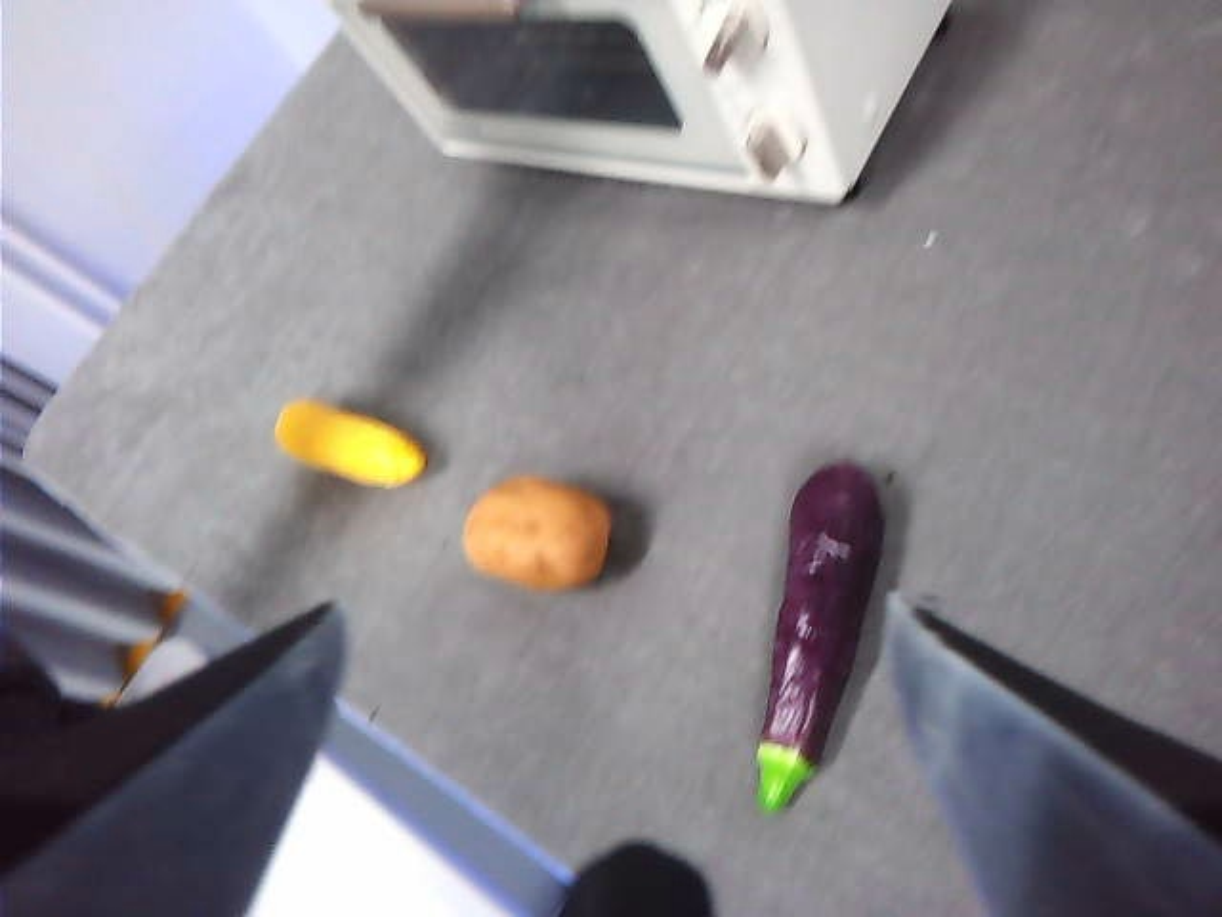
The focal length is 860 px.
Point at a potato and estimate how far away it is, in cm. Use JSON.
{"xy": [537, 533], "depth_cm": 46.0}
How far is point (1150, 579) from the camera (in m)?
0.379
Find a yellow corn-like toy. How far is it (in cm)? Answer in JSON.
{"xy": [346, 444], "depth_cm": 58.0}
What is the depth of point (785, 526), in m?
0.463
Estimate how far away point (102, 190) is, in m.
1.304
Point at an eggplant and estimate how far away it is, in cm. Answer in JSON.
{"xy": [837, 511], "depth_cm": 41.3}
